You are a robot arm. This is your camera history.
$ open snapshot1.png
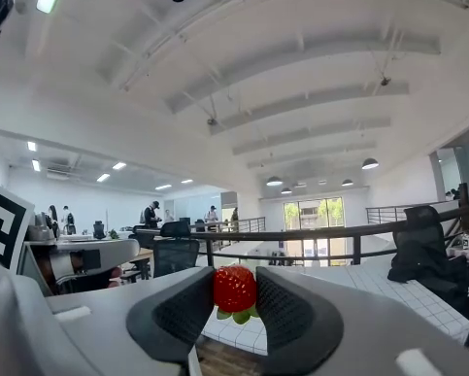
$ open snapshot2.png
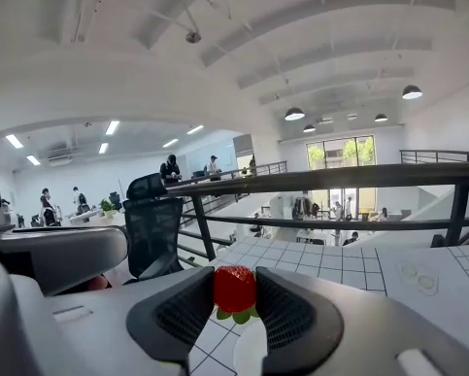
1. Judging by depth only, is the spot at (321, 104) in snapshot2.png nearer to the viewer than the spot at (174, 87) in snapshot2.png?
no
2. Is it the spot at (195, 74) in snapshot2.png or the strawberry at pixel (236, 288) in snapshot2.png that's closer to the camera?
strawberry at pixel (236, 288) in snapshot2.png
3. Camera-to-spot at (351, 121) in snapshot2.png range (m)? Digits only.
4.49
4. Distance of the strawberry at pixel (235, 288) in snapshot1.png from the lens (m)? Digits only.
0.09
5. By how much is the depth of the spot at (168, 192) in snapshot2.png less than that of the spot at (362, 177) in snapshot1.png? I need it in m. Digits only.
4.08
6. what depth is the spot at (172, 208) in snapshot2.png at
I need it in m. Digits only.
0.97
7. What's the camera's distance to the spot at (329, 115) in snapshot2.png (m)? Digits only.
4.84
